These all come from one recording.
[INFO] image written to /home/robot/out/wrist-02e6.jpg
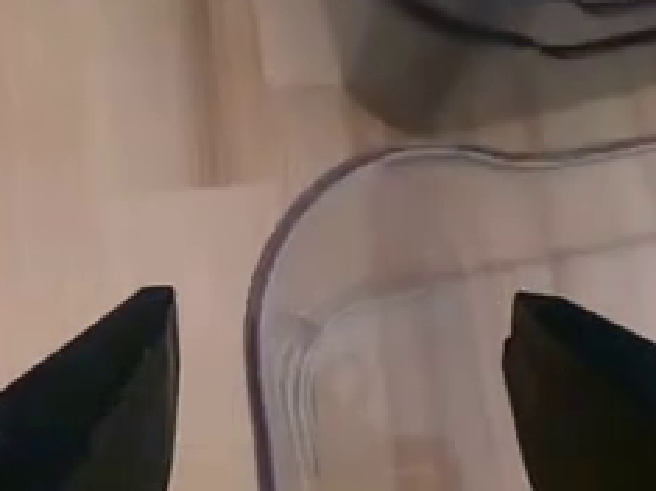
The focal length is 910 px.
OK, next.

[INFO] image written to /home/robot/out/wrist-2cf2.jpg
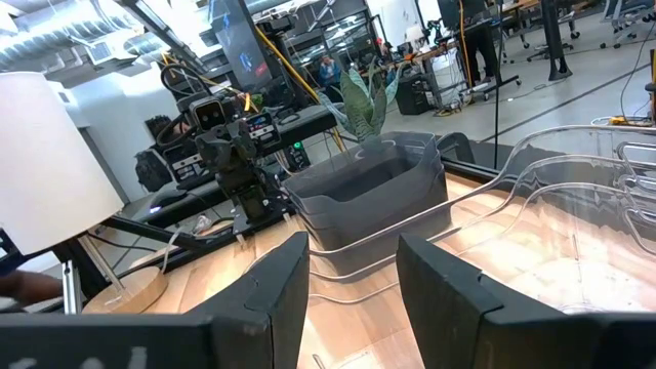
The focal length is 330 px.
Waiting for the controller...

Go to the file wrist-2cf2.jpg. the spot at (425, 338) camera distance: 84 mm
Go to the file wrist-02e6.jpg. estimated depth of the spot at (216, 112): 249 mm
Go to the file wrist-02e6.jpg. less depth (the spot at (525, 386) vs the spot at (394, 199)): the spot at (525, 386)
